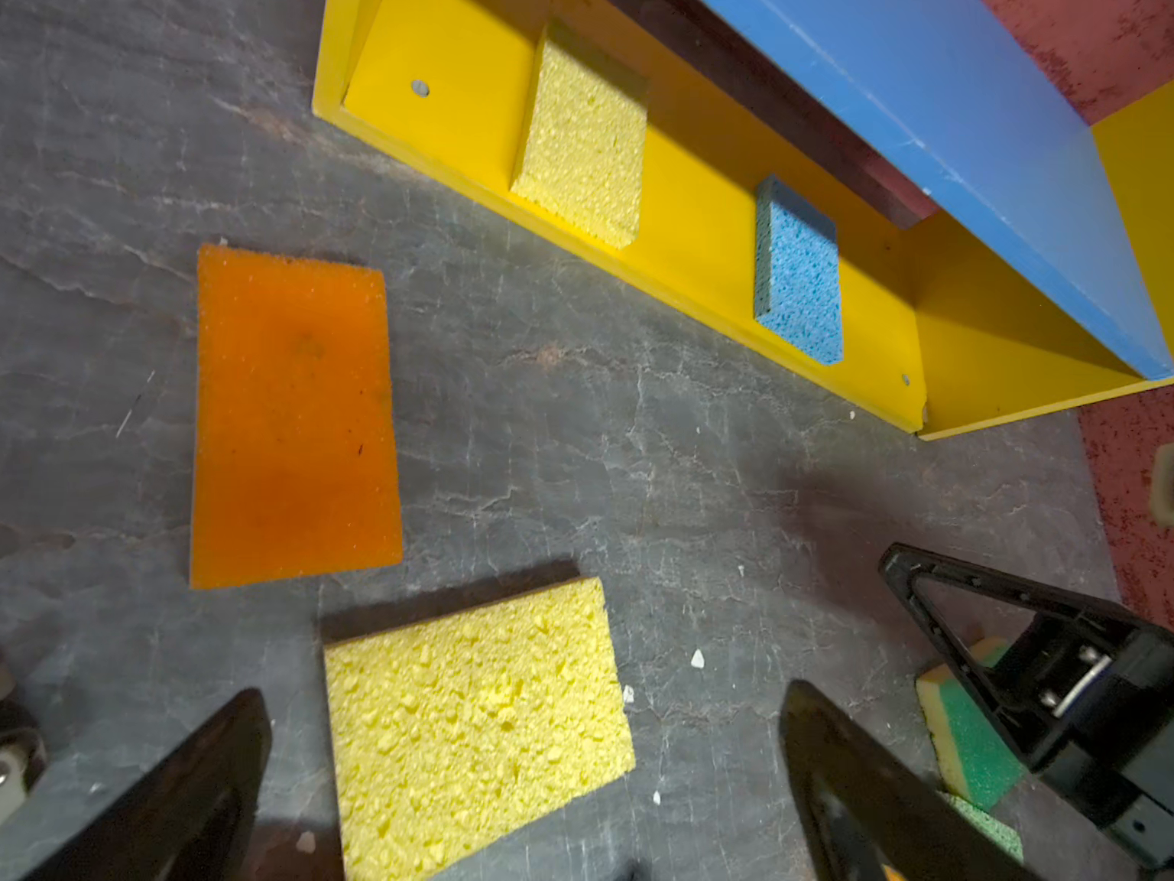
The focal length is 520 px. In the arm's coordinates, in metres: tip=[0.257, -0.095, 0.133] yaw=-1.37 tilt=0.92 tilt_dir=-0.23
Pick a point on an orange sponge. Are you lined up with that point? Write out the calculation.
Orange sponge: at (298, 509)
Where the gripper would land if lowered straight down: (380, 662)
Error right in the image ≈ -0.034 m
Error up in the image ≈ 0.048 m
Image right, in the arm's axes = (cos(yaw), sin(yaw)) = (cos(-1.37), sin(-1.37)) = (0.199, -0.980)
Image up, in the arm's axes = (-sin(yaw), cos(yaw)) = (0.980, 0.199)
Move = error right × image right + error up × image up = -0.034 × (0.199, -0.980) + 0.048 × (0.980, 0.199) = (0.040, 0.043) m
New position = tip + move = (0.257, -0.095) + (0.040, 0.043) = (0.297, -0.052) m
Length of the move = √(0.040² + 0.043²) = 0.059 m
Lined up (within 0.02 m)? 0.059 ≥ 0.02, so no
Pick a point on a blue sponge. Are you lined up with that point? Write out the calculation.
Blue sponge: at (798, 277)
Where the gripper would land if lowered straight down: (380, 662)
Error right in the image ≈ 0.269 m
Error up in the image ≈ 0.225 m
Image right, in the arm's axes = (cos(yaw), sin(yaw)) = (cos(-1.37), sin(-1.37)) = (0.199, -0.980)
Image up, in the arm's axes = (-sin(yaw), cos(yaw)) = (0.980, 0.199)
Move = error right × image right + error up × image up = 0.269 × (0.199, -0.980) + 0.225 × (0.980, 0.199) = (0.274, -0.219) m
New position = tip + move = (0.257, -0.095) + (0.274, -0.219) = (0.531, -0.314) m
Length of the move = √(0.274² + (-0.219)²) = 0.351 m
Lined up (within 0.02 m)? 0.351 ≥ 0.02, so no
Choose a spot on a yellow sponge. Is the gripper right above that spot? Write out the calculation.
Yellow sponge: at (481, 729)
Where the gripper would land if lowered straight down: (380, 662)
Error right in the image ≈ 0.041 m
Error up in the image ≈ -0.025 m
Image right, in the arm's axes = (cos(yaw), sin(yaw)) = (cos(-1.37), sin(-1.37)) = (0.199, -0.980)
Image up, in the arm's axes = (-sin(yaw), cos(yaw)) = (0.980, 0.199)
Move = error right × image right + error up × image up = 0.041 × (0.199, -0.980) + (-0.025) × (0.980, 0.199) = (-0.016, -0.045) m
New position = tip + move = (0.257, -0.095) + (-0.016, -0.045) = (0.241, -0.140) m
Length of the move = √((-0.016)² + (-0.045)²) = 0.048 m
Lined up (within 0.02 m)? 0.048 ≥ 0.02, so no
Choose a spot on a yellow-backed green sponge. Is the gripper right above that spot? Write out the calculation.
Yellow-backed green sponge: at (981, 771)
Where the gripper would land if lowered straight down: (380, 662)
Error right in the image ≈ 0.389 m
Error up in the image ≈ -0.075 m
Image right, in the arm's axes = (cos(yaw), sin(yaw)) = (cos(-1.37), sin(-1.37)) = (0.199, -0.980)
Image up, in the arm's axes = (-sin(yaw), cos(yaw)) = (0.980, 0.199)
Move = error right × image right + error up × image up = 0.389 × (0.199, -0.980) + (-0.075) × (0.980, 0.199) = (0.004, -0.396) m
New position = tip + move = (0.257, -0.095) + (0.004, -0.396) = (0.261, -0.491) m
Length of the move = √(0.004² + (-0.396)²) = 0.396 m
Lined up (within 0.02 m)? 0.396 ≥ 0.02, so no
